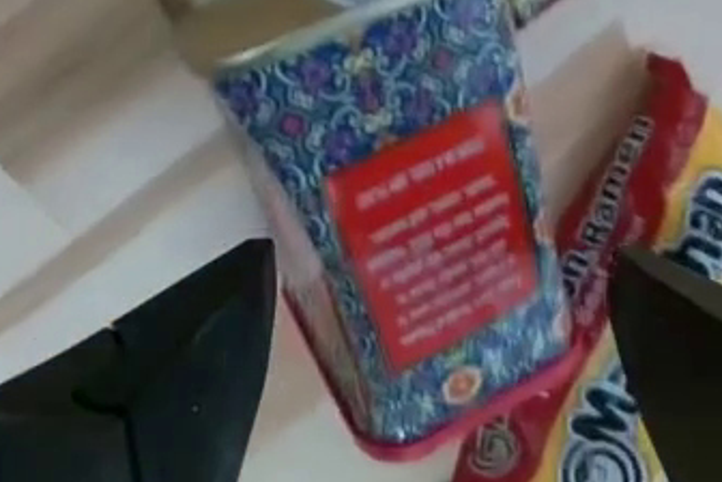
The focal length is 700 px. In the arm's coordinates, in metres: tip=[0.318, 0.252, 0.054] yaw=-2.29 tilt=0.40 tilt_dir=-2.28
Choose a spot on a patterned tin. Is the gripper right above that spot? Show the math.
Patterned tin: pixel (392, 183)
Where the gripper would land: (448, 271)
Offset right in the picture ≈ -0.011 m
Offset up in the picture ≈ 0.017 m
Picture right, in the arm's axes = (cos(yaw), sin(yaw)) = (cos(-2.29), sin(-2.29)) = (-0.659, -0.752)
Picture up, in the arm's axes = (-sin(yaw), cos(yaw)) = (0.752, -0.659)
Move = offset right * picture right + offset up * picture up = -0.011 * (-0.659, -0.752) + 0.017 * (0.752, -0.659) = (0.020, -0.003) m
New position = tip + move = (0.318, 0.252) + (0.020, -0.003) = (0.338, 0.249) m
Length of the move = sqrt(0.020^2 + (-0.003)^2) = 0.02022 m
Lined up (within 0.02 m)? 0.02022 >= 0.02, so no
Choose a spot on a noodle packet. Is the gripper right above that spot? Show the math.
Noodle packet: pixel (604, 435)
Where the gripper would land: (448, 271)
Offset right in the picture ≈ 0.060 m
Offset up in the picture ≈ -0.073 m
Picture right, in the arm's axes = (cos(yaw), sin(yaw)) = (cos(-2.29), sin(-2.29)) = (-0.659, -0.752)
Picture up, in the arm's axes = (-sin(yaw), cos(yaw)) = (0.752, -0.659)
Move = offset right * picture right + offset up * picture up = 0.060 * (-0.659, -0.752) + (-0.073) * (0.752, -0.659) = (-0.094, 0.003) m
New position = tip + move = (0.318, 0.252) + (-0.094, 0.003) = (0.224, 0.255) m
Length of the move = sqrt((-0.094)^2 + 0.003^2) = 0.094 m
Lined up (within 0.02 m)? 0.094 >= 0.02, so no
